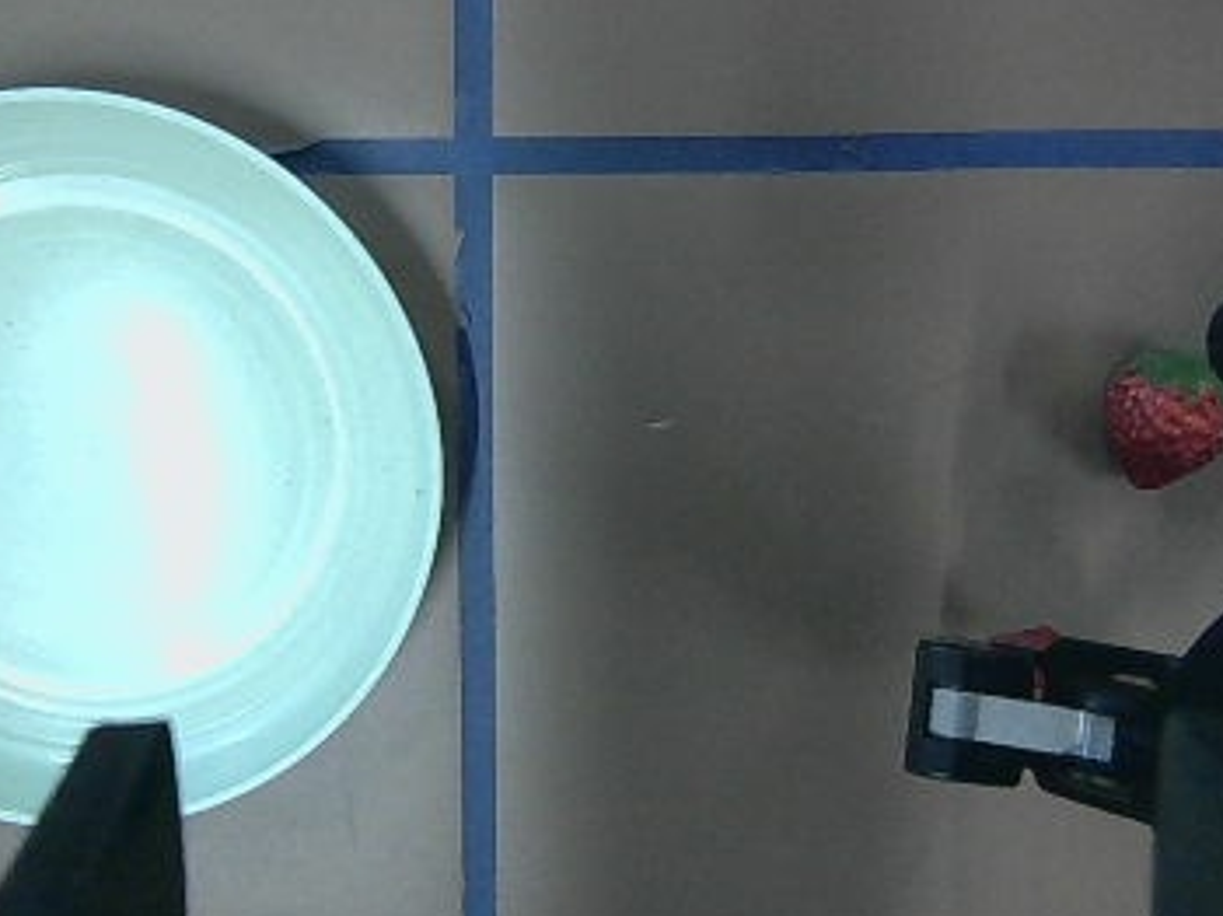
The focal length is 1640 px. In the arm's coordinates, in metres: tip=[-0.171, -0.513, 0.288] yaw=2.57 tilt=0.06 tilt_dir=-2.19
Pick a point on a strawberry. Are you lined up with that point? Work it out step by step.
Strawberry: at (1168, 428)
Going straight down, the gripper lands at: (612, 358)
Gap right in the picture ≈ 0.139 m
Gap up in the picture ≈ -0.015 m
Picture right, in the arm's axes = (cos(yaw), sin(yaw)) = (cos(2.57), sin(2.57)) = (-0.841, 0.541)
Picture up, in the arm's axes = (-sin(yaw), cos(yaw)) = (-0.541, -0.841)
Move = gap right × picture right + gap up × picture up = 0.139 × (-0.841, 0.541) + (-0.015) × (-0.541, -0.841) = (-0.109, 0.088) m
Goal = tip + move = (-0.171, -0.513) + (-0.109, 0.088) = (-0.280, -0.425) m
Distance to move = √((-0.109)² + 0.088²) = 0.140 m
Lined up (within 0.02 m)? 0.140 ≥ 0.02, so no
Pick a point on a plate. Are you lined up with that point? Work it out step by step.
Plate: at (68, 445)
Going straight down, the gripper lands at: (612, 358)
Gap right in the picture ≈ -0.147 m
Gap up in the picture ≈ -0.022 m
Picture right, in the arm's axes = (cos(yaw), sin(yaw)) = (cos(2.57), sin(2.57)) = (-0.841, 0.541)
Picture up, in the arm's axes = (-sin(yaw), cos(yaw)) = (-0.541, -0.841)
Move = gap right × picture right + gap up × picture up = -0.147 × (-0.841, 0.541) + (-0.022) × (-0.541, -0.841) = (0.136, -0.061) m
Goal = tip + move = (-0.171, -0.513) + (0.136, -0.061) = (-0.035, -0.574) m
Distance to move = √(0.136² + (-0.061)²) = 0.149 m
Lined up (within 0.02 m)? 0.149 ≥ 0.02, so no
